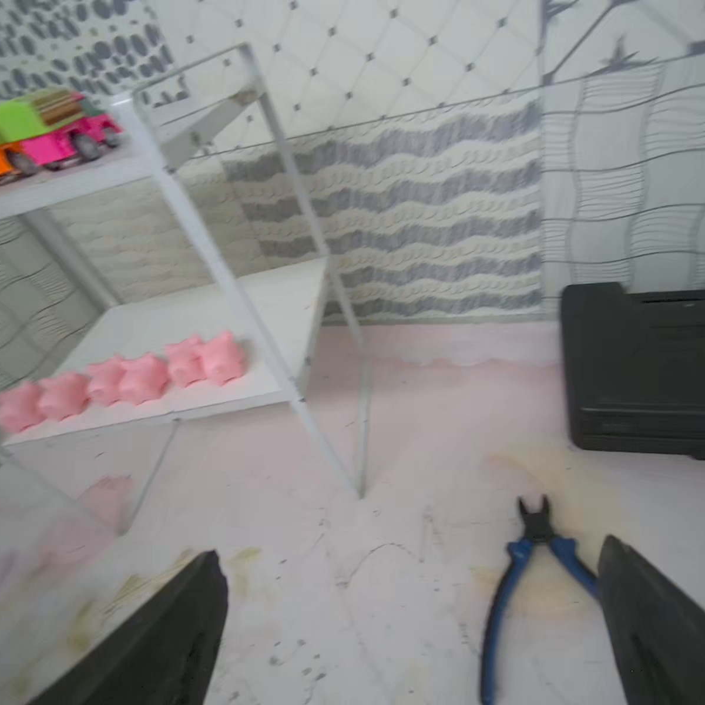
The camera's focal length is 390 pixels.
How far ahead of the fingertips is the blue-handled pliers, measured along the gripper's pointing direction? Answer: The blue-handled pliers: 0.183 m.
Say how far the tool tip is from the pink toy pig located at x=16, y=402. Answer: Looks like 0.427 m.
How far must I translate sideways so my jaws align with the blue-handled pliers? Answer: 0.111 m to the right.
